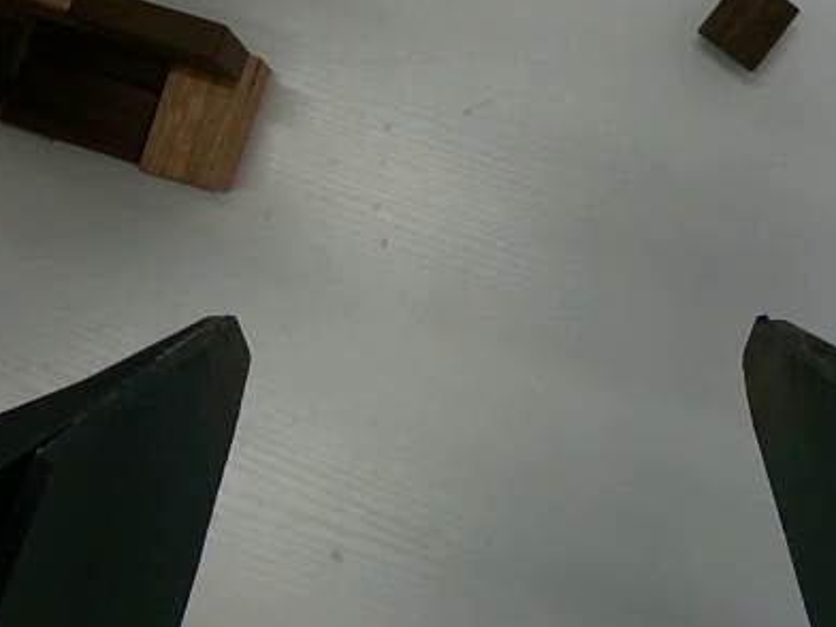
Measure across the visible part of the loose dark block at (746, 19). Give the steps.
Physical size: about 2.9 cm
Endpoints: (722, 0), (776, 42)
Size in the image = sqrt((776 - 722)^2 + (42 - 0)^2) = 68 px
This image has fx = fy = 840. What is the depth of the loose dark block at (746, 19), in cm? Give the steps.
Distance = focal length * physical size / size in the image = 840 * 2.9 / 68 = 35.8 cm
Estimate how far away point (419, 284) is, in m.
0.359
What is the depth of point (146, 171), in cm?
33.9
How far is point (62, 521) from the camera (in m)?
0.089
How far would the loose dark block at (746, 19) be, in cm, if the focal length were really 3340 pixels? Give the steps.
Distance = focal length * physical size / size in the image = 3340 * 2.9 / 68 = 142.4 cm
